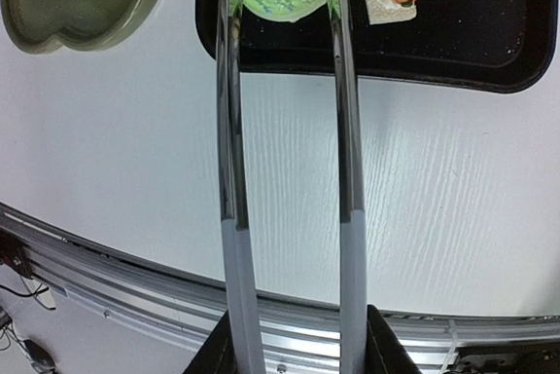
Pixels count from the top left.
Which thirds line would the metal rail near (117, 269) have to cross the centre of the frame to reach: left or right?
Answer: right
Where should a robot be, left or right of the metal rail near (117, 269), to pull it away from the side edge of the picture it's nearest?
Answer: right
Which way should the black tray near (467, 65) slide to get farther from the centre of the photo, right or left?
Answer: right
